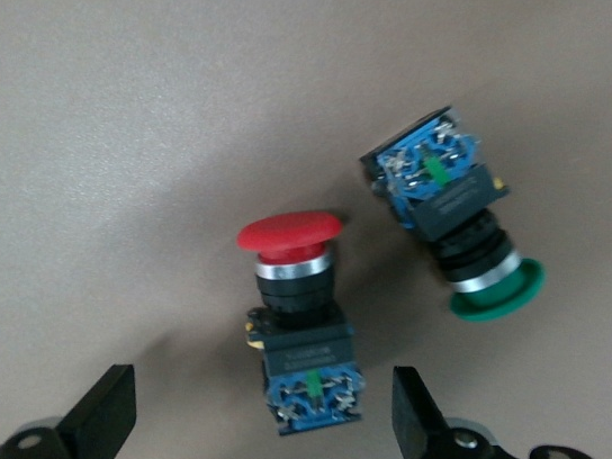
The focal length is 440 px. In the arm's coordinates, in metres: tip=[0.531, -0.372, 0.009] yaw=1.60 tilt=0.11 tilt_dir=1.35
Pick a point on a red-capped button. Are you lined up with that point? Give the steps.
Red-capped button: pixel (298, 323)
Going straight down, the gripper lands at: (265, 375)
Error right in the picture ≈ 0.013 m
Error up in the picture ≈ 0.022 m
Picture right, in the arm's axes = (cos(yaw), sin(yaw)) = (cos(1.60), sin(1.60)) = (-0.029, 1.000)
Picture up, in the arm's axes = (-sin(yaw), cos(yaw)) = (-1.000, -0.029)
Move = error right · picture right + error up · picture up = 0.013 · (-0.029, 1.000) + 0.022 · (-1.000, -0.029) = (-0.022, 0.012) m
Goal = tip + move = (0.531, -0.372) + (-0.022, 0.012) = (0.509, -0.360) m
Length of the move = √((-0.022)² + 0.012²) = 0.025 m
Lined up (within 0.02 m)? 0.025 ≥ 0.02, so no
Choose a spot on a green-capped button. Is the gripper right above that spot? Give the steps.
Green-capped button: pixel (457, 223)
Going straight down, the gripper lands at: (265, 375)
Error right in the picture ≈ 0.069 m
Error up in the picture ≈ 0.058 m
Picture right, in the arm's axes = (cos(yaw), sin(yaw)) = (cos(1.60), sin(1.60)) = (-0.029, 1.000)
Picture up, in the arm's axes = (-sin(yaw), cos(yaw)) = (-1.000, -0.029)
Move = error right · picture right + error up · picture up = 0.069 · (-0.029, 1.000) + 0.058 · (-1.000, -0.029) = (-0.060, 0.067) m
Goal = tip + move = (0.531, -0.372) + (-0.060, 0.067) = (0.471, -0.305) m
Length of the move = √((-0.060)² + 0.067²) = 0.090 m
Lined up (within 0.02 m)? 0.090 ≥ 0.02, so no
